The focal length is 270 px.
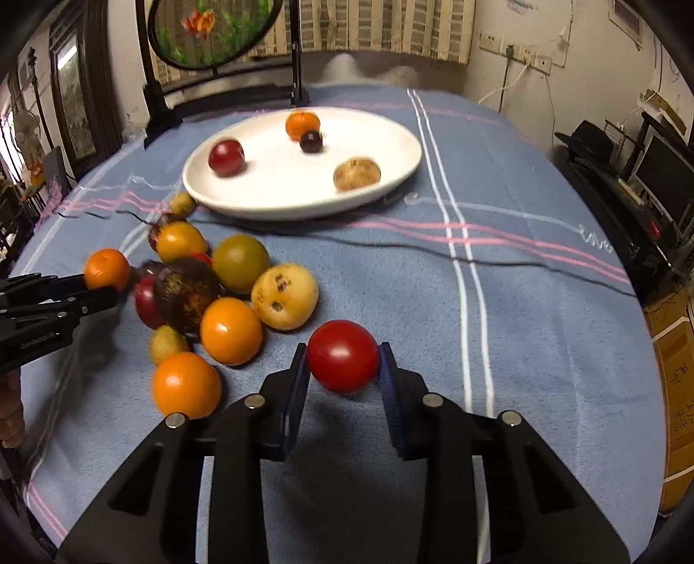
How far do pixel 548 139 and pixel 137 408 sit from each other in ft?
4.855

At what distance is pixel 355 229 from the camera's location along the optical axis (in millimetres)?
203

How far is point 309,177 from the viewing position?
0.252 metres

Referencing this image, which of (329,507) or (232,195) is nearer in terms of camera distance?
(329,507)

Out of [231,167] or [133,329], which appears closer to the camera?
[133,329]

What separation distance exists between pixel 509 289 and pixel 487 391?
76 mm

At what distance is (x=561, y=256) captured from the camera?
0.577ft

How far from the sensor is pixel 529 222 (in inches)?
7.96

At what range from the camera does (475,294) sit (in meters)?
0.163

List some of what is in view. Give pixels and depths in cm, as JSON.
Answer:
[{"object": "red tomato", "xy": [343, 356], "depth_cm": 10.3}]

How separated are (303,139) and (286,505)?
1.071ft

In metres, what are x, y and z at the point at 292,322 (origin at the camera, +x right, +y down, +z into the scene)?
(-0.028, 0.021, 0.143)

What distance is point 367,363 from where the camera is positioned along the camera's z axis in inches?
4.09

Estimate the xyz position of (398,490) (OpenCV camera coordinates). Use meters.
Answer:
(0.027, 0.099, 0.098)

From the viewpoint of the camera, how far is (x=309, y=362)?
10.8cm

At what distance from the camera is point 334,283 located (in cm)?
17.4

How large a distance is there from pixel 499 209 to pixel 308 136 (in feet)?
0.716

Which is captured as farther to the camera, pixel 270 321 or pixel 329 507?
pixel 270 321
